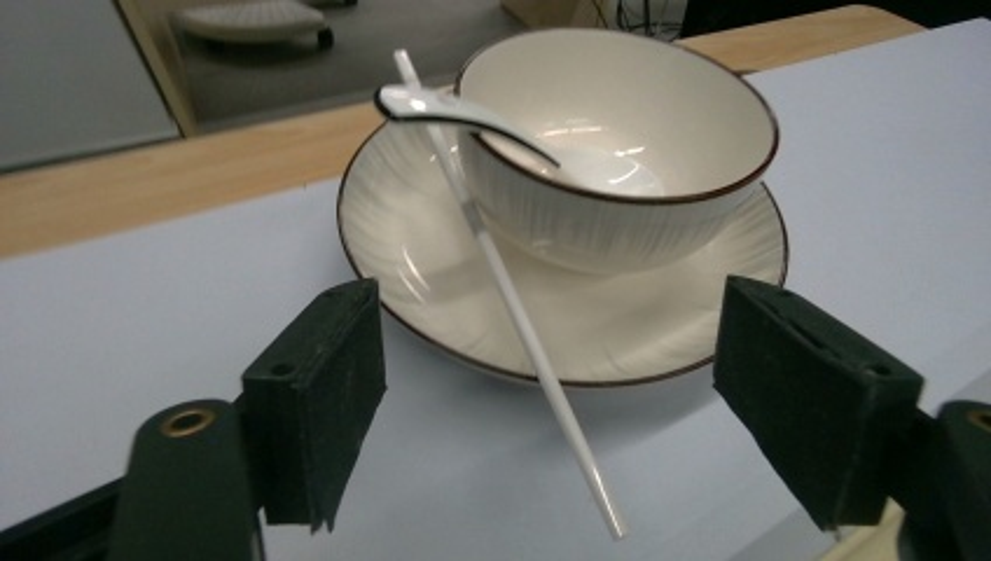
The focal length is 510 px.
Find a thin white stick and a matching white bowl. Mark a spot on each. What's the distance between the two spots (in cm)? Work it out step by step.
Thin white stick: pixel (562, 417), depth: about 14.2 cm
Matching white bowl: pixel (655, 125), depth: about 22.1 cm
Difference in the image plane: about 11.8 cm
Depth difference = 22.1 - 14.2 = 7.9 cm
Distance = sqrt(difference in the image plane^2 + depth difference^2) = sqrt(11.8^2 + 7.9^2) = 14.2 cm
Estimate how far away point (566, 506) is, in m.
0.16
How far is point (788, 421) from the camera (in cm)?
8.2
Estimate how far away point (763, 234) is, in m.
0.21
